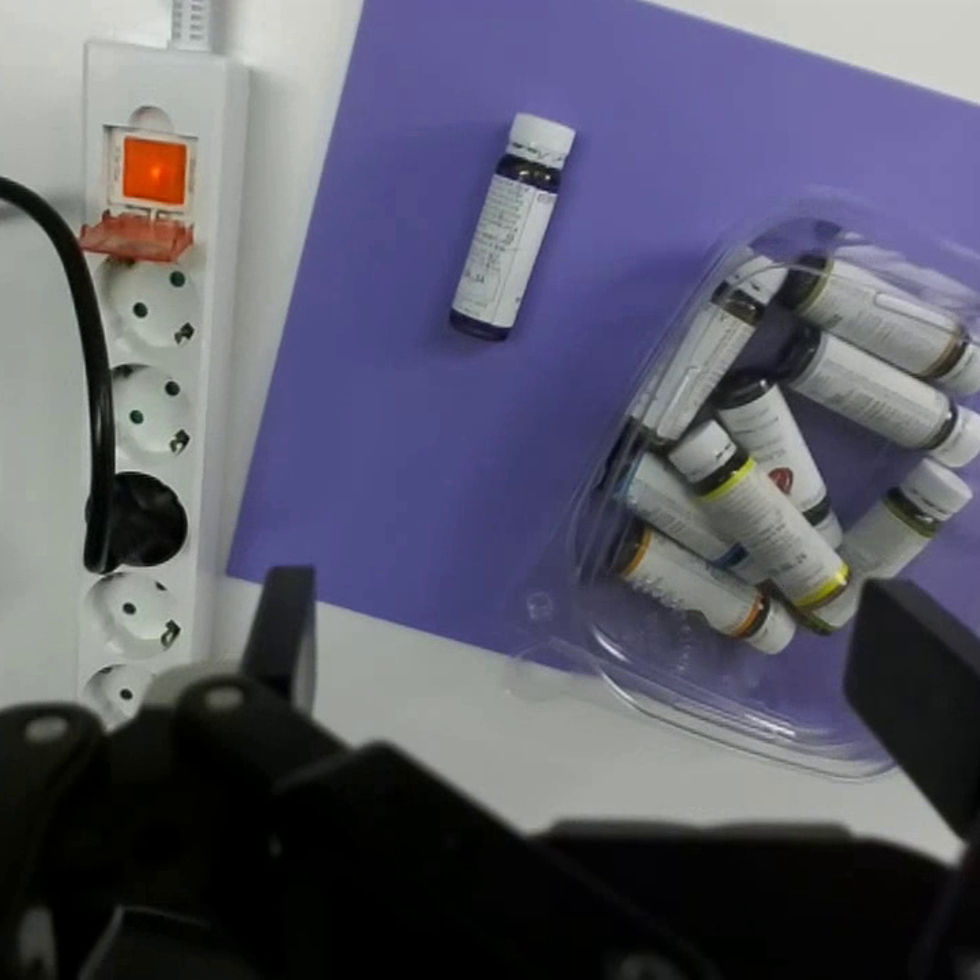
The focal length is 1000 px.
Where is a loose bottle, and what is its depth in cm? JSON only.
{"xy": [505, 225], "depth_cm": 35.2}
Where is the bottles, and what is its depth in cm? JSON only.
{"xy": [764, 531], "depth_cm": 37.3}
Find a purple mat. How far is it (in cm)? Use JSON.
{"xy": [396, 449], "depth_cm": 40.9}
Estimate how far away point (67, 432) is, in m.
0.42
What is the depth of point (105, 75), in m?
0.33
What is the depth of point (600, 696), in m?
0.44
